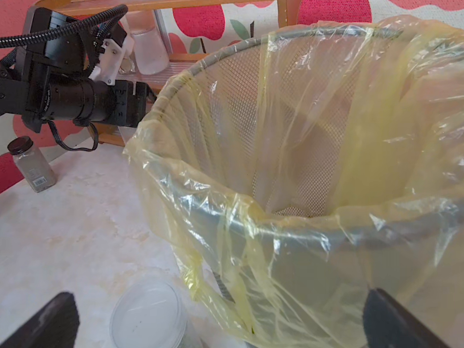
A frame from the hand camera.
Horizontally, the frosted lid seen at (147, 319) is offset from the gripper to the left.
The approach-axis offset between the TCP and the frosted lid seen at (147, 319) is 0.105 metres.
